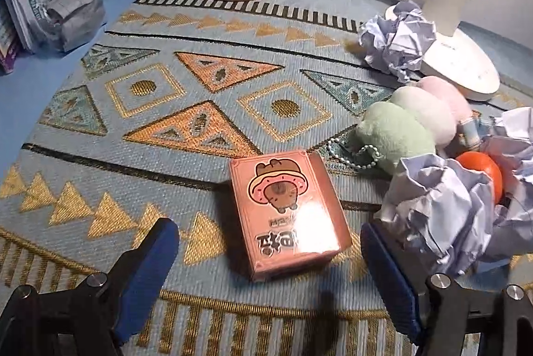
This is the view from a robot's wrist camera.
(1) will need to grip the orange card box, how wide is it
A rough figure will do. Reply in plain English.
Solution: Around 2 inches across.
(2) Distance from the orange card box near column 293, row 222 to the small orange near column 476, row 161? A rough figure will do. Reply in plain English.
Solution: Approximately 4 inches.
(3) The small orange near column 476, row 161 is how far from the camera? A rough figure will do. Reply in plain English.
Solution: It's 5 inches away.
